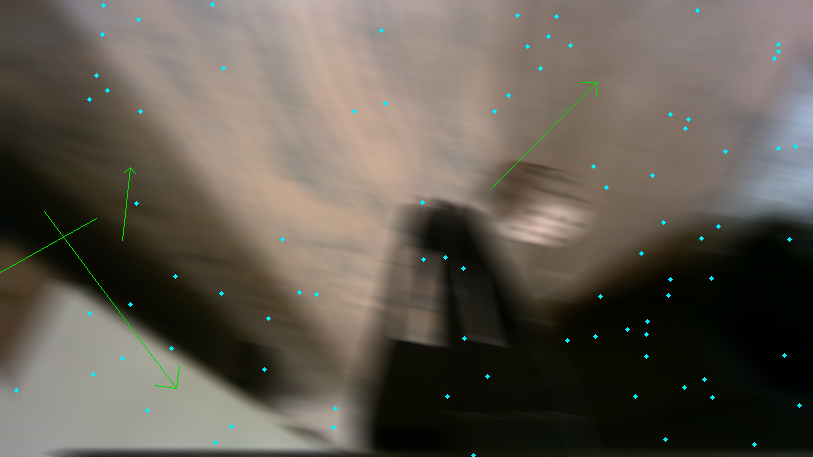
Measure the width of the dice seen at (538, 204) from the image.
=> 6.4 cm, roughly.
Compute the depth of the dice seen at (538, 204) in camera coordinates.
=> Roughly 32.5 cm from the viewpoint.
